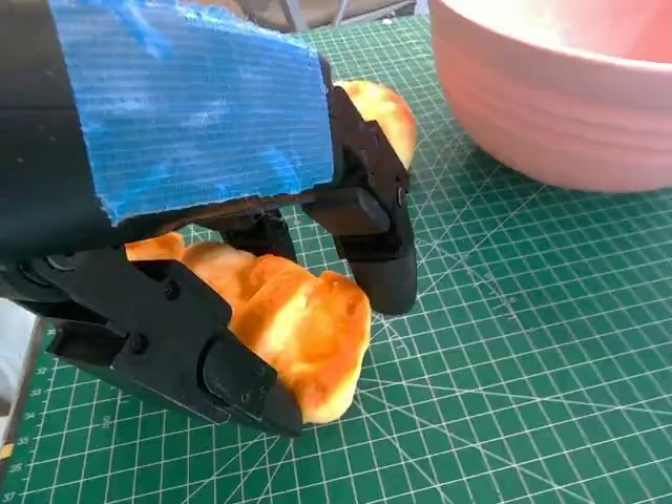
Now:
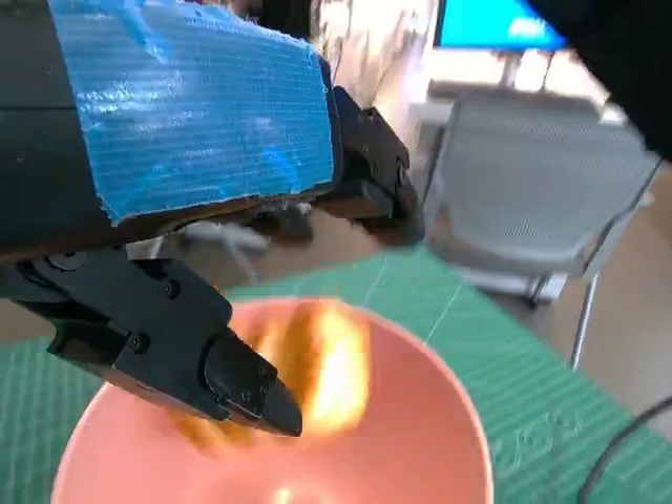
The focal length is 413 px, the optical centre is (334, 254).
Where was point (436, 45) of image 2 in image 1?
out of view
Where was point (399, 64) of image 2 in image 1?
out of view
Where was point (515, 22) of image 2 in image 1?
out of view
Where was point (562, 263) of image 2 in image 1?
out of view
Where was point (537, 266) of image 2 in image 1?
out of view
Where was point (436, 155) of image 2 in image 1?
out of view
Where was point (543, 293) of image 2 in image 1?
out of view
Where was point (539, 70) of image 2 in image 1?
out of view
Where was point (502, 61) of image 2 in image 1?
out of view
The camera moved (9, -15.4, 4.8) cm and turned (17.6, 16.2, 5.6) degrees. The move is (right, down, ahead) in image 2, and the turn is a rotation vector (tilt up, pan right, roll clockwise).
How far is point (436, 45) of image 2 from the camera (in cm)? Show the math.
Match in image 1: out of view, so can't triangulate
Estimated depth ≈ 106.2 cm
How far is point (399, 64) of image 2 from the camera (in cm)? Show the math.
Match in image 1: out of view, so can't triangulate
Estimated depth ≈ 340.6 cm
